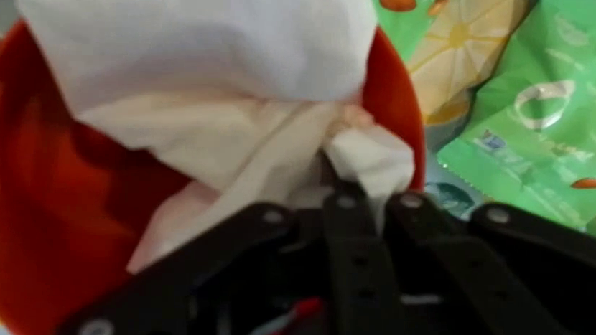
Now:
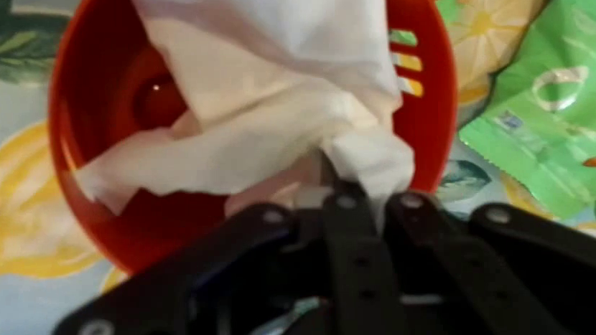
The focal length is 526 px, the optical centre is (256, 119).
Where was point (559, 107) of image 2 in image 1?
[543, 125]
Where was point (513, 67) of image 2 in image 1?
[493, 81]
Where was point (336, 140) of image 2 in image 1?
moved
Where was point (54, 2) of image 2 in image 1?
out of view
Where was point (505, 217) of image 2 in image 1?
on the gripper
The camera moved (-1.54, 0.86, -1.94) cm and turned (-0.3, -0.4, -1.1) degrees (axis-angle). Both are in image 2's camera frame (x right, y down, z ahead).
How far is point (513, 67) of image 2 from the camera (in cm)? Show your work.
Match in image 1: (493, 81)
Lens distortion: small
Corrected for the turn = (493, 81) rotated by (0.3, 0.4, 1.1) degrees = (498, 83)
Shift in y = 83 - 67 = 16 px
Pixels from centre = 83 - 119 = -36 px
Depth = (focal length * move down - pixels from centre * move ahead) / shift = (526 * 0.86 - (-36) * (-1.94)) / 16 = (452.36 - 69.84) / 16 = 382.52 / 16 = 23.9 cm
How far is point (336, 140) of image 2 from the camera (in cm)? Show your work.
Match in image 1: it moved, so can't triangulate
Estimated depth: about 14.5 cm
